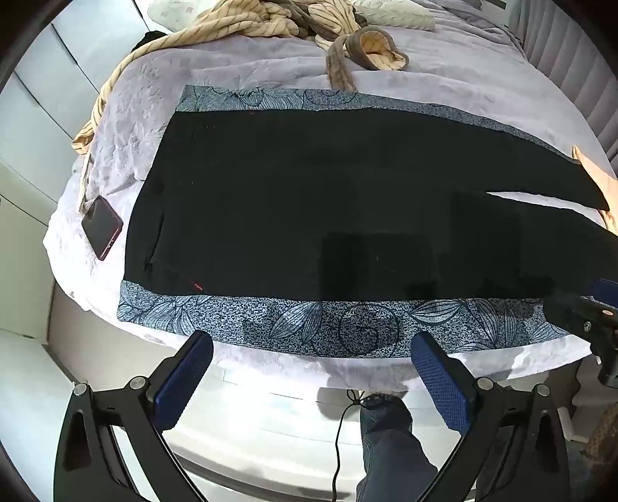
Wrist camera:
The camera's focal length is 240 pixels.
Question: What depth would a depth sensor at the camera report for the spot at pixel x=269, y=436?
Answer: 64.6 cm

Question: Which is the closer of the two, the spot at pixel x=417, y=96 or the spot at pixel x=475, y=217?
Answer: The spot at pixel x=475, y=217

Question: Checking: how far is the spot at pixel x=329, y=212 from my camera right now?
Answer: 21.0 cm

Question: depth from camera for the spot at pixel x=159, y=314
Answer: 20.5 cm

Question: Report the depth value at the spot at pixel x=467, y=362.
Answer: 17.1 cm

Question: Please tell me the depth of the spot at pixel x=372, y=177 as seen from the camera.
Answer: 22.2 cm

